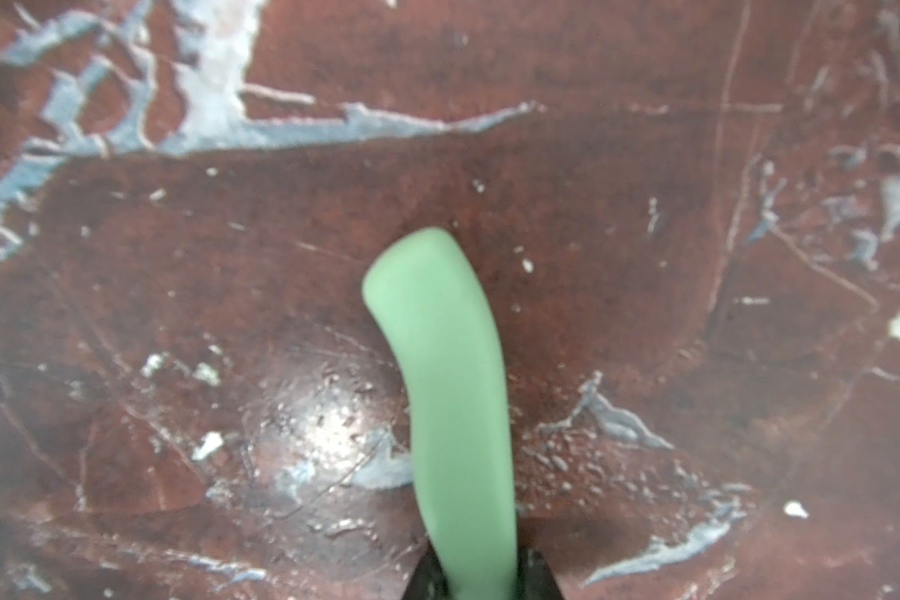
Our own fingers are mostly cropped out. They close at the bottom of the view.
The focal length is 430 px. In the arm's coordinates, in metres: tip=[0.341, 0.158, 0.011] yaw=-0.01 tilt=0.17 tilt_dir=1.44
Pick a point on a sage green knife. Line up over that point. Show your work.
Sage green knife: pixel (453, 386)
Where the gripper would land: (481, 574)
Error right in the image ~ -0.005 m
Error up in the image ~ 0.045 m
Image right, in the arm's axes = (cos(yaw), sin(yaw)) = (cos(-0.01), sin(-0.01)) = (1.000, -0.010)
Image up, in the arm's axes = (-sin(yaw), cos(yaw)) = (0.010, 1.000)
Move = error right * image right + error up * image up = -0.005 * (1.000, -0.010) + 0.045 * (0.010, 1.000) = (-0.005, 0.045) m
New position = tip + move = (0.341, 0.158) + (-0.005, 0.045) = (0.336, 0.203) m
Length of the move = sqrt((-0.005)**2 + 0.045**2) = 0.045 m
Lined up already (within 0.02 m)? 0.045 >= 0.02, so no
